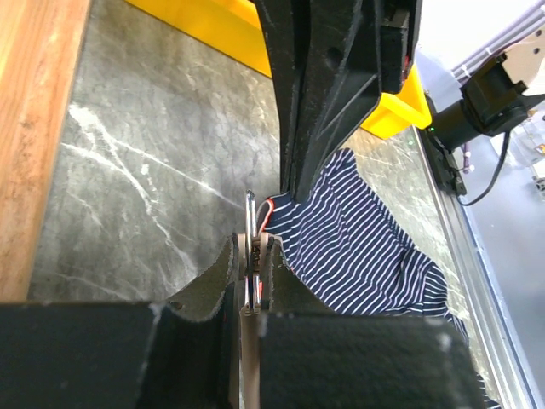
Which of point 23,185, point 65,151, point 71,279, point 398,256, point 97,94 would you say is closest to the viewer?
point 23,185

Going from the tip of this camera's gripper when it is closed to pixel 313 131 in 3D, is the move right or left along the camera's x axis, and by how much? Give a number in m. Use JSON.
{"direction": "right", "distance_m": 0.026}

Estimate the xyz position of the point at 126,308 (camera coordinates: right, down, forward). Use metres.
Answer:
(-0.015, 0.010, 0.034)

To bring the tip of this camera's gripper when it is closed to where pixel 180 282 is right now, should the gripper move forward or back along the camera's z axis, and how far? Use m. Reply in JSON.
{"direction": "forward", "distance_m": 0.068}

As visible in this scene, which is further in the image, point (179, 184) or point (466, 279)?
point (466, 279)

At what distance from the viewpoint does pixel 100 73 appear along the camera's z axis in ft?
0.809

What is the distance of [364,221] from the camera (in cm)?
33.3

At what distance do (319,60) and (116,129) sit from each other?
16.1 cm

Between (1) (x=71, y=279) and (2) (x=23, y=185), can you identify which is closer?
(2) (x=23, y=185)

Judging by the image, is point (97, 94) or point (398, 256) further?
point (398, 256)

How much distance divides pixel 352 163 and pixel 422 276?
5.52 inches

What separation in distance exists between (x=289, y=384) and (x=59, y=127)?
17.8cm

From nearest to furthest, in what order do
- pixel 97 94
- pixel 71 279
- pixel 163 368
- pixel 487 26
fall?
pixel 163 368 < pixel 71 279 < pixel 97 94 < pixel 487 26

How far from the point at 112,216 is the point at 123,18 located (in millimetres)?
183

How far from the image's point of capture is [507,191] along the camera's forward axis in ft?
2.147

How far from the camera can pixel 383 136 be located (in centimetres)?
44.3

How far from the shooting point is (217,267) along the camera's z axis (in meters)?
0.106

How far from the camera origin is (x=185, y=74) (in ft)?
0.967

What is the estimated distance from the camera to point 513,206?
63.9 cm

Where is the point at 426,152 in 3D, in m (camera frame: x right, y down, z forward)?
(0.239, -0.084, 0.511)

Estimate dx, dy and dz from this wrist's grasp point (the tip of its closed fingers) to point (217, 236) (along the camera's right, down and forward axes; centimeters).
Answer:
(-3.4, 0.4, 9.7)

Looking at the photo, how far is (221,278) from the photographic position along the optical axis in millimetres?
96

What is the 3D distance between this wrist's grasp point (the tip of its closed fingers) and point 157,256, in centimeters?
9.6

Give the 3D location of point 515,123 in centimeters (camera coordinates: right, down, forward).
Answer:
(32.8, -11.1, 44.2)

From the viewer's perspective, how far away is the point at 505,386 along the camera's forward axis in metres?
0.380

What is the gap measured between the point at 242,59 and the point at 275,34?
210 millimetres

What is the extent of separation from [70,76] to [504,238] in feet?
2.069
